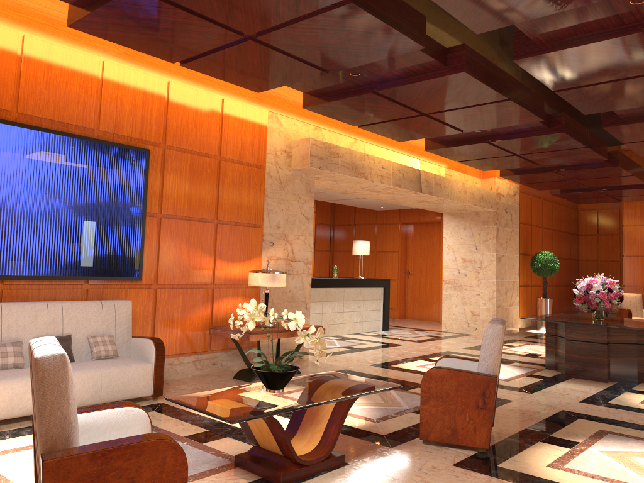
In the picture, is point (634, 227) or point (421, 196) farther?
point (634, 227)

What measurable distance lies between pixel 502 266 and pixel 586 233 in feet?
21.8

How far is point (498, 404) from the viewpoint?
18.9ft

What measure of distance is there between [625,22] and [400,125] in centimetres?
333

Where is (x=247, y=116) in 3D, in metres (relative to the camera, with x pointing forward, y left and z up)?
(7.37, 0.99, 1.36)

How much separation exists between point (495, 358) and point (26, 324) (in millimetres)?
4002

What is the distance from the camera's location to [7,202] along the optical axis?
5076 millimetres

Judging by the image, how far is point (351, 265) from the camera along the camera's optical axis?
16.6 meters

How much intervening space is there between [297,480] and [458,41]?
5406 mm

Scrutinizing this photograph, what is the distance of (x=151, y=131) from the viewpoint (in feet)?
20.6

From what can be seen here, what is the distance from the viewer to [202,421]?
15.6 feet

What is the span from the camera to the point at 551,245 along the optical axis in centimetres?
1587

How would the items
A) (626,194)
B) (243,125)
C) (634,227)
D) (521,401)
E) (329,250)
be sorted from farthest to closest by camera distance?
(329,250) > (634,227) > (626,194) > (243,125) > (521,401)

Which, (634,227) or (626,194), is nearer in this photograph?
(626,194)

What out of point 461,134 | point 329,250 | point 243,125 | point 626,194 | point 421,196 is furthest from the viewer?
point 329,250

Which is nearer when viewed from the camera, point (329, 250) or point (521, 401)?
point (521, 401)

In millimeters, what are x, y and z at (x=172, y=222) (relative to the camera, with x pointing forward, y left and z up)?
(6443, 1734, -36)

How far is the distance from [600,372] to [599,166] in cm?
425

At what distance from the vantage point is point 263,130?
7583 mm

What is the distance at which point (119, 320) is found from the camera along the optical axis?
18.4ft

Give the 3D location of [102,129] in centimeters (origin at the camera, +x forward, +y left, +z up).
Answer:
(585, 230, 94)

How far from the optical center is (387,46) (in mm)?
4877

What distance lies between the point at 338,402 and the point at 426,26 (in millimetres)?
4460
